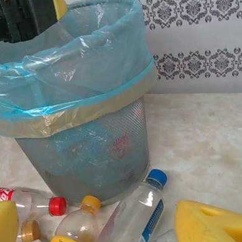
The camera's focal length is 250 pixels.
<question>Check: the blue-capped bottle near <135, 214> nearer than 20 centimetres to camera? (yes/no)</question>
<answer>No</answer>
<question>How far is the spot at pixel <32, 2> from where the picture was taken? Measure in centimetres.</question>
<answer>29.4 centimetres</answer>
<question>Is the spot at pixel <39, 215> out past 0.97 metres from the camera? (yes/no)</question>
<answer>No</answer>
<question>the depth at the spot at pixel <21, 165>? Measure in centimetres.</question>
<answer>54.1 centimetres</answer>
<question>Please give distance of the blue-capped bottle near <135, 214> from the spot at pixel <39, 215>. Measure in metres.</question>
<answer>0.160 metres</answer>
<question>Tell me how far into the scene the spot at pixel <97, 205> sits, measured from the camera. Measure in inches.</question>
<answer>15.1 inches</answer>
